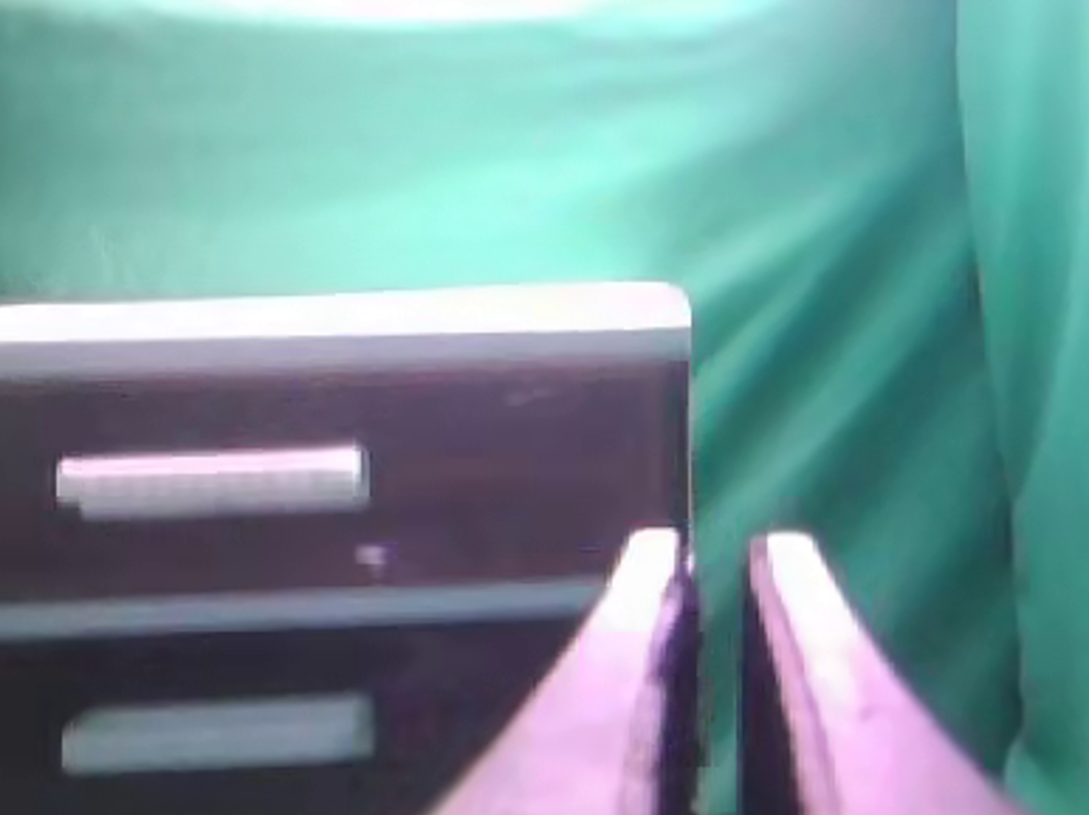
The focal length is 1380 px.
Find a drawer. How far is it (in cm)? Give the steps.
Pixel: (210, 489)
Edge pixels: (246, 377), (252, 591)
Size in the image = √((252 − 246)² + (591 − 377)²) = 214 px
Real size ≈ 7.5 cm
Distance from the camera = focal length × real size / size in the image = 1380 × 7.5 / 214 = 48.4 cm
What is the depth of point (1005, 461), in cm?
68.7
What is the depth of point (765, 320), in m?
0.69
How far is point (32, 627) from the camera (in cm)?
48.2
